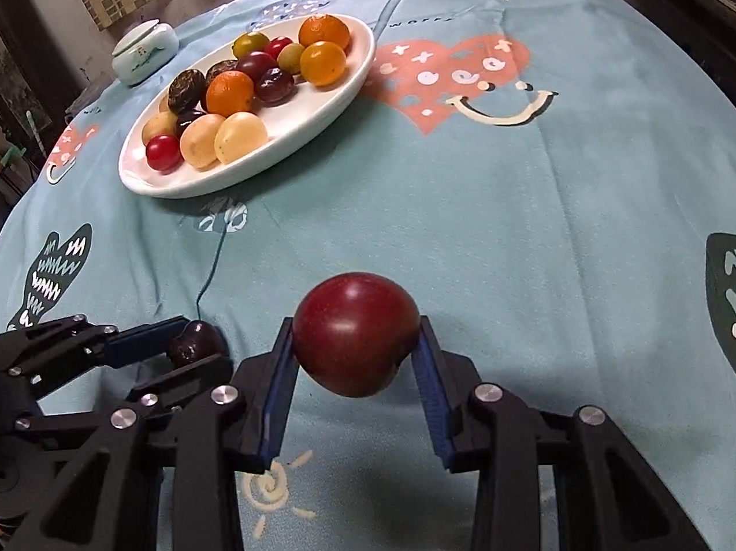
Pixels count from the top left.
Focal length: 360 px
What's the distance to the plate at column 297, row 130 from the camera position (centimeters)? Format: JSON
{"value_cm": 20.4}
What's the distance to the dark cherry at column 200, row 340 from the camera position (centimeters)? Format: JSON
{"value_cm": 15.9}
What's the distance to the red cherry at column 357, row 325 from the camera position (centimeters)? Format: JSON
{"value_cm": 9.4}
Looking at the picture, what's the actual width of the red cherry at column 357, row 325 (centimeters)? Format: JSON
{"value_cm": 3.5}
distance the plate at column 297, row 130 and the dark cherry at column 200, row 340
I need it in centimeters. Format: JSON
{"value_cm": 13.1}
